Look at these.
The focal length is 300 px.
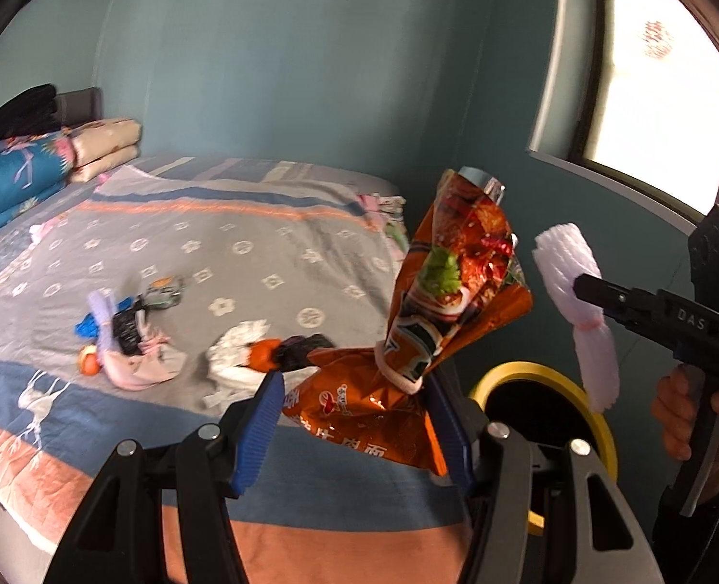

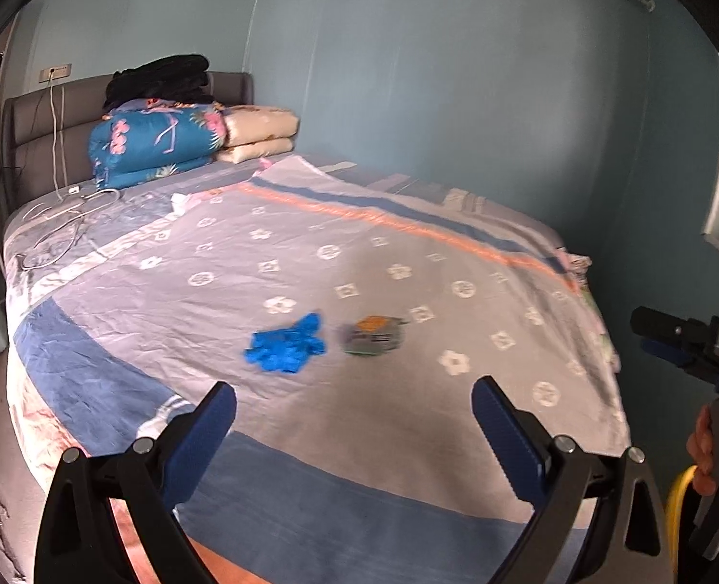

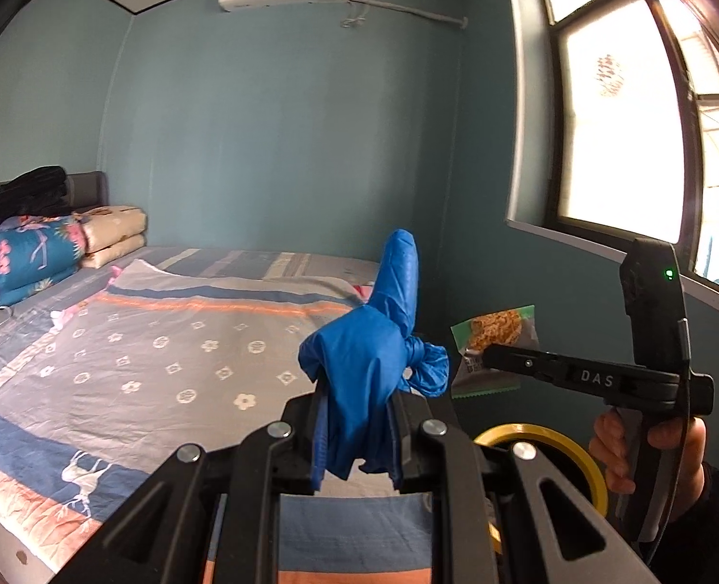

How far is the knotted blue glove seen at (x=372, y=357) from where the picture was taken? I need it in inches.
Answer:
4.2 inches
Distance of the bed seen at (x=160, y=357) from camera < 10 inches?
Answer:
no
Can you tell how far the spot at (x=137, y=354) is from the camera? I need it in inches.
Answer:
23.4 inches
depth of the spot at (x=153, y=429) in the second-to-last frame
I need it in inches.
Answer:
9.0 inches
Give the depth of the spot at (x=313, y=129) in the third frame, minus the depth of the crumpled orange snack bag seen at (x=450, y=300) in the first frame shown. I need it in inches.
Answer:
59.4 inches
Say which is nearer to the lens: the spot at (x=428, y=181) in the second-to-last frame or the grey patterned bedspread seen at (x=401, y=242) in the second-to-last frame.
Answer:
the grey patterned bedspread seen at (x=401, y=242) in the second-to-last frame
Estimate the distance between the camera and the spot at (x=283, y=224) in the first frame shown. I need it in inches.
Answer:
29.2 inches
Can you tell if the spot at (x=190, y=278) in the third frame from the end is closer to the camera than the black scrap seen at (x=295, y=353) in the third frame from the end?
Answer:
no
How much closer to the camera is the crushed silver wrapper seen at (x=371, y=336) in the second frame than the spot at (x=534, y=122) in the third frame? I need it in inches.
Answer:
17.6 inches
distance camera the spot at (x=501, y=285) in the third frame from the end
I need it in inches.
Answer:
3.6 inches
